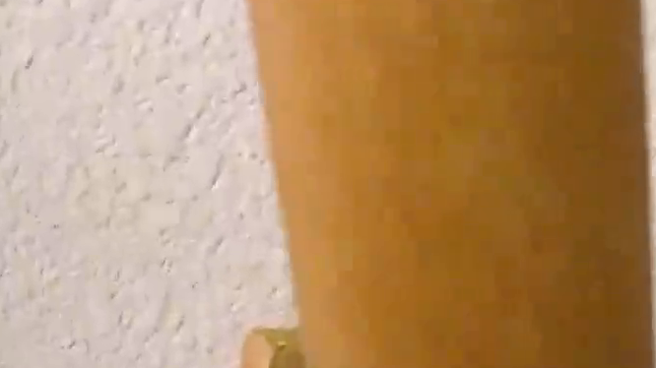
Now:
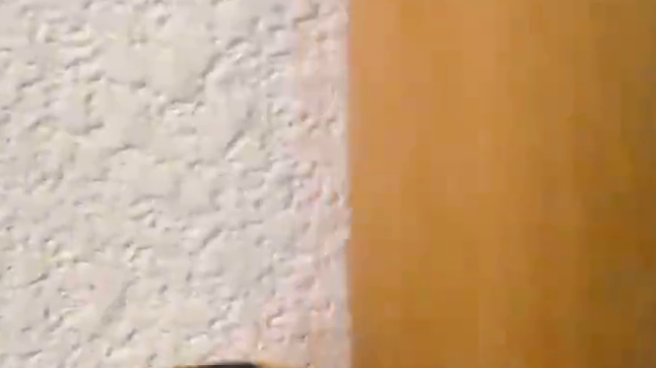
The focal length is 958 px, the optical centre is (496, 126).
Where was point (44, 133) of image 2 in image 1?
[91, 200]
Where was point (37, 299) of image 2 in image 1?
[112, 312]
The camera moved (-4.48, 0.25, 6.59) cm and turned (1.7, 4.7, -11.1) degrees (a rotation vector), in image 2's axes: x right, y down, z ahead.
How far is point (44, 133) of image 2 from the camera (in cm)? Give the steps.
Same point in image 1: (91, 200)
Lens distortion: too large to triangulate
Estimated depth ≈ 15.2 cm
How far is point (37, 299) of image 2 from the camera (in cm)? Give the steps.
Same point in image 1: (112, 312)
Lens distortion: too large to triangulate
Estimated depth ≈ 16.5 cm
